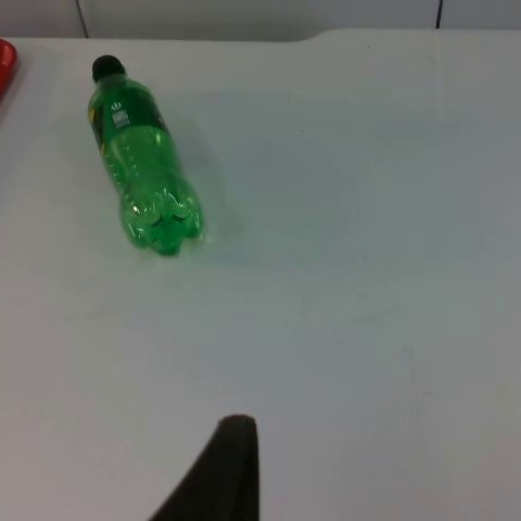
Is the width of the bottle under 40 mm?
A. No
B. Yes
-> A.
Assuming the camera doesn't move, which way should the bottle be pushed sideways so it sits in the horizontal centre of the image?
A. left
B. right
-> B.
